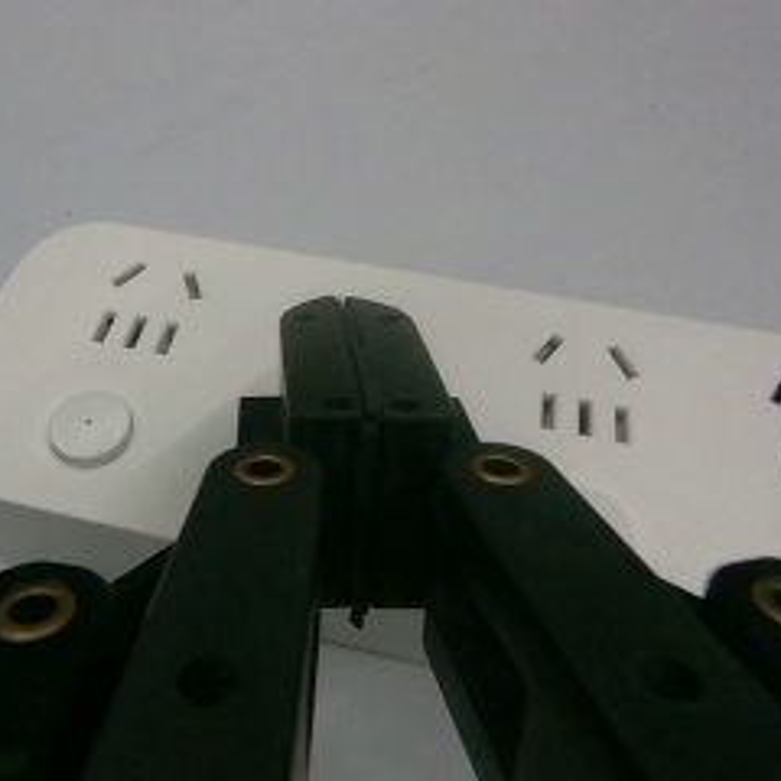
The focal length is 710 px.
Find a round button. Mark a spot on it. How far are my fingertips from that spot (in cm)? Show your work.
Where the fingertips would meet: at (356, 403), depth ≈ 11.2 cm
Round button: at (89, 421), depth ≈ 12.4 cm
Forward = object depth - fingertip depth = 12.4 - 11.2 = 1.2 cm
Right of the fingertips ≈ -4.6 cm
Down from the fingertips ≈ 0.3 cm
Total distance = sqrt(forward^2 + right^2 + down^2) = sqrt(1.2^2 + (-4.6)^2 + 0.3^2) = 4.8 cm
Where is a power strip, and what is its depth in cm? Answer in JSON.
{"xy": [746, 444], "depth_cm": 12.2}
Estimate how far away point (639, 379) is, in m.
0.13
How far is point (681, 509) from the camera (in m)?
0.12
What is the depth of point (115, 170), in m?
0.21
